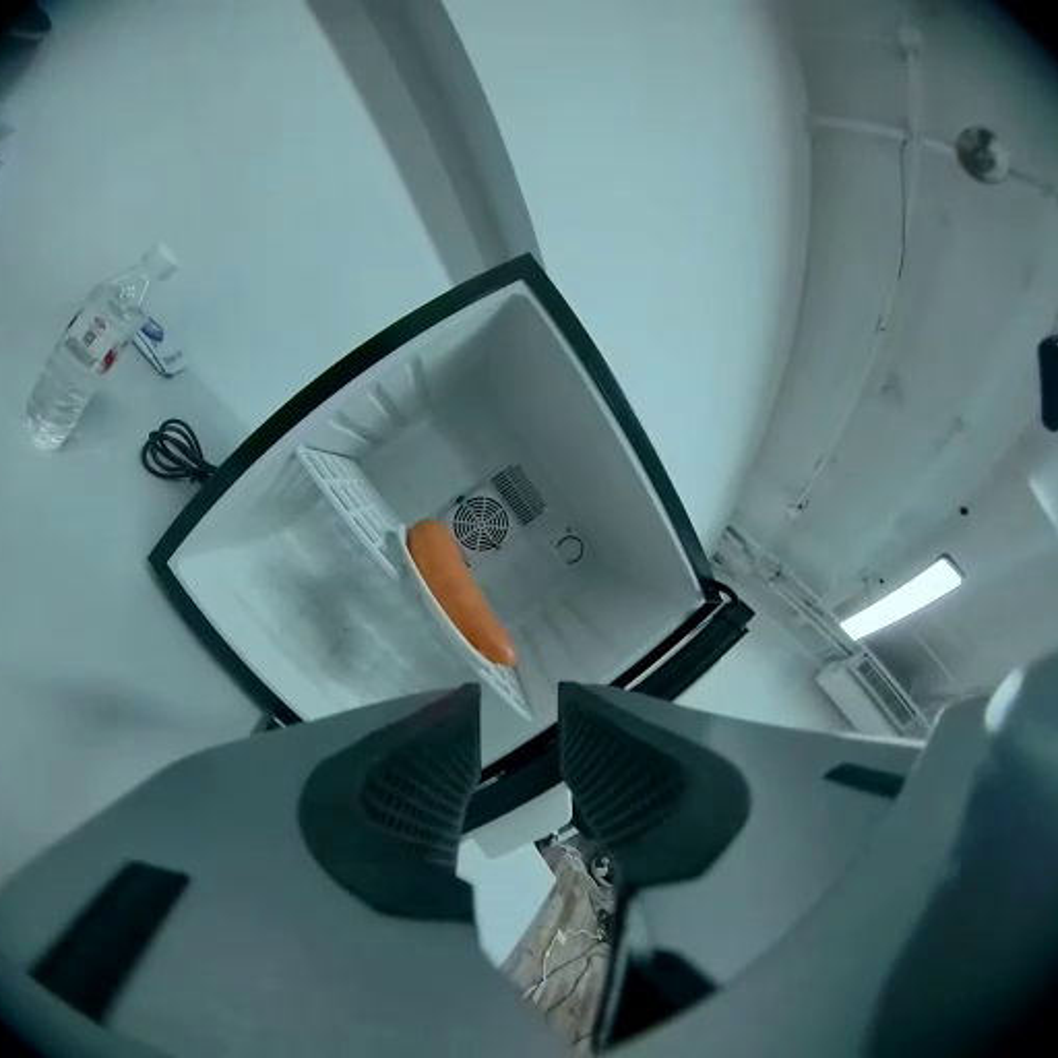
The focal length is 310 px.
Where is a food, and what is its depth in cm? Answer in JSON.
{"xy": [439, 561], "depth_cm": 29.3}
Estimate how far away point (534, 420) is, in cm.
38.4
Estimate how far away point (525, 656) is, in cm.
42.1
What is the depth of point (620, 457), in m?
0.28
